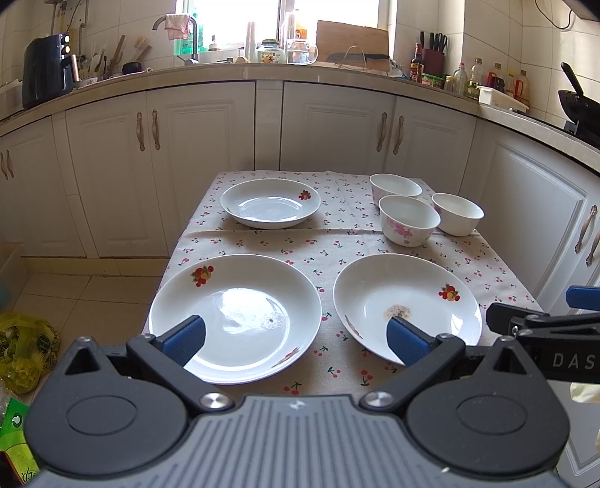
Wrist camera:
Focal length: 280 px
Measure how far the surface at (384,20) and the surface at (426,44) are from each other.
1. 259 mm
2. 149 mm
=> 1
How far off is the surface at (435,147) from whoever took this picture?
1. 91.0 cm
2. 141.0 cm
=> 1
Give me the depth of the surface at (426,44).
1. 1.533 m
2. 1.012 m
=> 2
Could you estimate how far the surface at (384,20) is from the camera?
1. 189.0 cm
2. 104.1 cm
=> 2
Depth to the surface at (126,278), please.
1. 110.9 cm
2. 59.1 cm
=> 1
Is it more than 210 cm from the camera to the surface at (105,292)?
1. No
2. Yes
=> 1
